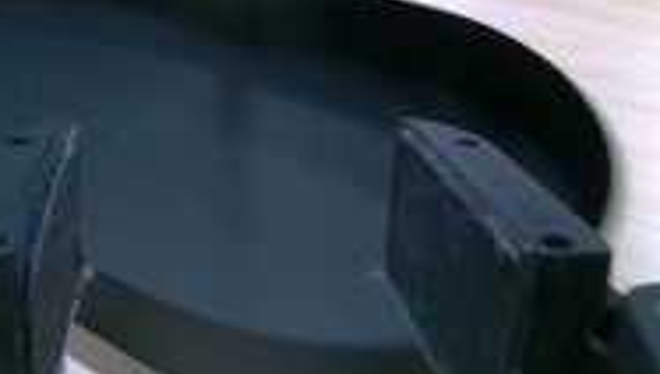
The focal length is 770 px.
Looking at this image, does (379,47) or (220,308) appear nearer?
(220,308)

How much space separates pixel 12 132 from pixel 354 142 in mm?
119

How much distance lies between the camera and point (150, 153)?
252 millimetres

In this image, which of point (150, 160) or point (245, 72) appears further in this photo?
point (245, 72)

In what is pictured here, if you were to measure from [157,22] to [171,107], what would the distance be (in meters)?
0.064

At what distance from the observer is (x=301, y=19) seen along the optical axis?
0.968 feet

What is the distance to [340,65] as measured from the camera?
29.5cm

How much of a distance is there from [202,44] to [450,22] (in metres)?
0.098

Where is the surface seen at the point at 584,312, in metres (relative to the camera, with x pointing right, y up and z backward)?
(0.021, -0.010, -0.072)

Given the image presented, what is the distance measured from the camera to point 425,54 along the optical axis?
0.281 m

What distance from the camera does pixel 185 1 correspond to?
316 mm

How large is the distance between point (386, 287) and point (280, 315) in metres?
0.030

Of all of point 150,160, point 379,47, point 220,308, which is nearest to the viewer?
point 220,308

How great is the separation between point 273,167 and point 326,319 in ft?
0.203

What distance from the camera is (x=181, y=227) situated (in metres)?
0.226

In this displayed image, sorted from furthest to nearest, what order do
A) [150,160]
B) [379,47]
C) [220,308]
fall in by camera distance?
[379,47], [150,160], [220,308]

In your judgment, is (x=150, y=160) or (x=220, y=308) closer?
(x=220, y=308)

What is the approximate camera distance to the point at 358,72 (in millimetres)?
293

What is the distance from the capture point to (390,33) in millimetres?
283

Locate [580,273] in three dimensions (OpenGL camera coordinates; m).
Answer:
(0.020, -0.007, -0.069)

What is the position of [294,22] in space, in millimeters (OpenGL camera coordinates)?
(-14, 64, -297)

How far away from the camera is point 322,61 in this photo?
0.974ft
